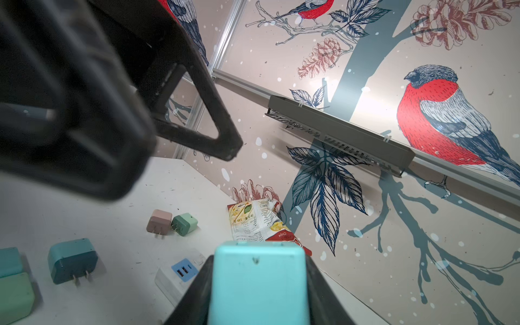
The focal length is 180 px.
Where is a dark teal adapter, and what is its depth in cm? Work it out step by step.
Pixel: (71, 260)
Endpoints: (66, 241), (78, 278)
Size in pixels = sqrt((78 - 66)**2 + (278 - 241)**2) = 39 px
Actual size ~ 5.0 cm
Depth = focal length * actual size / size in pixels = 180 * 5.0 / 39 = 23.1 cm
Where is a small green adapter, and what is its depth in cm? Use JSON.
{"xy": [184, 223], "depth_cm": 41.3}
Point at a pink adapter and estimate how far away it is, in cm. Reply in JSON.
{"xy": [159, 222], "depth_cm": 38.2}
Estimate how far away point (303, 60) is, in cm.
70.7
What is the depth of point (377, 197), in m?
0.57
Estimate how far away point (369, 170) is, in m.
0.58
